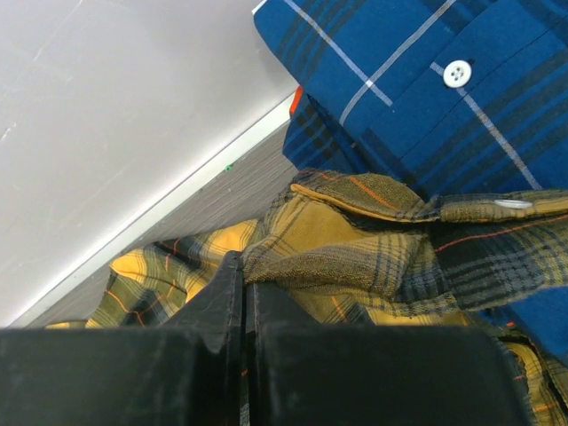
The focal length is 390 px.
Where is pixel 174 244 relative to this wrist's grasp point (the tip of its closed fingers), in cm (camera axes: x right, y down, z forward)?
(-11.8, 1.8, 30.6)

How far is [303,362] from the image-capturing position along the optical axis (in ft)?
0.107

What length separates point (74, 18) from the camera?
0.220m

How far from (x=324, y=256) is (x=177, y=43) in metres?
0.229

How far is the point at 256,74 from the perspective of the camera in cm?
36.9

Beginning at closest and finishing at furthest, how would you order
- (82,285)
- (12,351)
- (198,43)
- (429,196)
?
(12,351), (429,196), (198,43), (82,285)

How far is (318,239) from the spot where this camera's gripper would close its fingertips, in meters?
0.030

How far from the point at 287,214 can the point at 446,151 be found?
0.107 meters

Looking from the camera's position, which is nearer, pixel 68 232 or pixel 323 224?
pixel 323 224

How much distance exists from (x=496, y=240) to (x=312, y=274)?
6.3 cm

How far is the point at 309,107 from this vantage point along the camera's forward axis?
270 mm

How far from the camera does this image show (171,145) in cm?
40.4

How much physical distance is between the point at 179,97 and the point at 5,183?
0.168 m

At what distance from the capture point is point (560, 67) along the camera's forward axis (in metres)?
0.182

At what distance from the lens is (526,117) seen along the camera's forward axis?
7.33 inches

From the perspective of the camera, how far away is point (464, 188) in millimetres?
201

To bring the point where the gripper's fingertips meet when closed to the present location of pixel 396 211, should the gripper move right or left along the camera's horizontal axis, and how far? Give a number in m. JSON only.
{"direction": "right", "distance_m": 0.056}

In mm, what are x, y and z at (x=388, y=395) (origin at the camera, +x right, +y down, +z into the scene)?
(8, 15, 31)

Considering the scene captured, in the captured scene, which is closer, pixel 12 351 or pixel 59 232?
pixel 12 351

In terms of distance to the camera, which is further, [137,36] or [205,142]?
[205,142]

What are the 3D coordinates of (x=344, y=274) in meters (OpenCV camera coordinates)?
(0.019, 0.019, 0.123)

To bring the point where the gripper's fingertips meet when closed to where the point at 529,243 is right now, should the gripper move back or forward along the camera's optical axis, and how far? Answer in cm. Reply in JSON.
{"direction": "back", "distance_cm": 2.0}

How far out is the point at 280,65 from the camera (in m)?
0.377

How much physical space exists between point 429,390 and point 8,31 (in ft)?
0.881

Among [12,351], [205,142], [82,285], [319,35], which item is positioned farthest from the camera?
[82,285]

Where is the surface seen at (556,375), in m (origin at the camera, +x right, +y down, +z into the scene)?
(0.196, 0.118, 0.289)

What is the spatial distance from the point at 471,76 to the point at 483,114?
20mm
